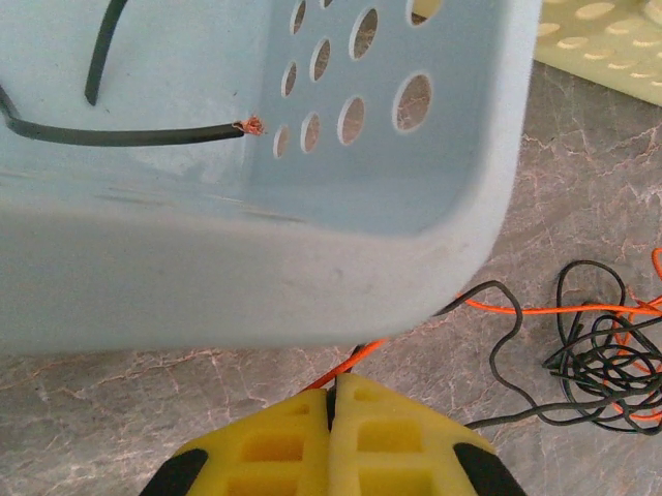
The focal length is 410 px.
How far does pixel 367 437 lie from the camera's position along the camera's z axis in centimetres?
6.7

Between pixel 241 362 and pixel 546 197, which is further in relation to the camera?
pixel 546 197

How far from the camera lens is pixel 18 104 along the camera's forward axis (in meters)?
0.091

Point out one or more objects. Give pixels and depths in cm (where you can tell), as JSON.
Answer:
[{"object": "grey marbled table", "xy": [155, 393], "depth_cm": 11.3}, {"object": "pale blue perforated plastic basket", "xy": [310, 279], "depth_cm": 3.7}, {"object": "thin orange-red cable", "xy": [538, 311]}]

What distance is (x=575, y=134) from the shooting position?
0.176 metres

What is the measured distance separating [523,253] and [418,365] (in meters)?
0.066

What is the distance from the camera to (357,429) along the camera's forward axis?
65 millimetres

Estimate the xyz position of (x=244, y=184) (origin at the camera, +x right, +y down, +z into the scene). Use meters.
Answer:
(-0.023, -0.018, 0.113)

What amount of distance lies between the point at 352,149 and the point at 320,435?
0.157 feet

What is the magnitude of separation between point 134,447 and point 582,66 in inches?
7.81

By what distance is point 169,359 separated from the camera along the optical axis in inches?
4.47

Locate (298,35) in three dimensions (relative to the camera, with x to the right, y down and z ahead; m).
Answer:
(-0.006, -0.050, 0.094)

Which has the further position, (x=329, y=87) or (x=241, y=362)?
(x=241, y=362)

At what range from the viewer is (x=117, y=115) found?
3.92 inches

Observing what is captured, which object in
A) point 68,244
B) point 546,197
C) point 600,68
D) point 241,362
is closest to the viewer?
point 68,244

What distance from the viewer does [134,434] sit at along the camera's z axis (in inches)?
4.40

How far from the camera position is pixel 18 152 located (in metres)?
0.091

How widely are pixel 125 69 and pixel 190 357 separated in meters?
0.078
